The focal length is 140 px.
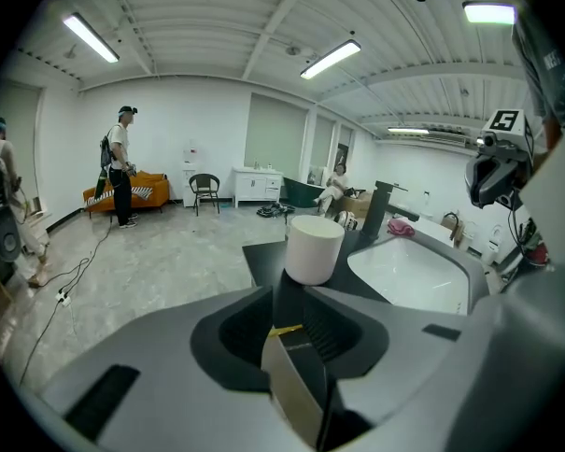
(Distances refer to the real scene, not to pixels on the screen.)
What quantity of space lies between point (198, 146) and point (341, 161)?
162.63 inches

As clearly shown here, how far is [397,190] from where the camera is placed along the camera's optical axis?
393.4 centimetres

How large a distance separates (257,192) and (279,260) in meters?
2.729

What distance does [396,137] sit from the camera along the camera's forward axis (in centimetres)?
345.4

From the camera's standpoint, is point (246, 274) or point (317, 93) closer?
point (246, 274)

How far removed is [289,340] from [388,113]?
15.602 feet

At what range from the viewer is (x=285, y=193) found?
3509 mm

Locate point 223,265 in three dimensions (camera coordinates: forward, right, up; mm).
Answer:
(1261, -557, -379)

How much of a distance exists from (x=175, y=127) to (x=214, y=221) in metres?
2.110

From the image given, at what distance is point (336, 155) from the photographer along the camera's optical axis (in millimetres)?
4015

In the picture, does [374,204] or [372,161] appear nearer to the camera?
[374,204]

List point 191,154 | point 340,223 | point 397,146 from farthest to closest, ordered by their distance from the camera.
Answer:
point 397,146
point 191,154
point 340,223

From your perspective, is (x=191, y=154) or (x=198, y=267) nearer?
(x=198, y=267)

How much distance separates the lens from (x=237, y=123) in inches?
97.79

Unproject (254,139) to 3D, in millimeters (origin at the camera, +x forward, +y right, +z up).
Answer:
(2826, -642, 1943)

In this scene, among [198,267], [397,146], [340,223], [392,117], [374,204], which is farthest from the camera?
[397,146]

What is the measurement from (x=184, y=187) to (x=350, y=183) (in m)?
4.764

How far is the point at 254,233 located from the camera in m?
1.902

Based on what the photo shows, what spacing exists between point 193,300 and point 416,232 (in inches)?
55.60

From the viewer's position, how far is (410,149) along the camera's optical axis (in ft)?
10.623

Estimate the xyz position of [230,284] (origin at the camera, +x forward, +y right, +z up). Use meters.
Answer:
(1.081, -0.430, -0.482)

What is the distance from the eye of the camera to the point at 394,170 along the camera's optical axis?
3888 millimetres

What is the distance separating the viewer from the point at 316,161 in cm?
379.5
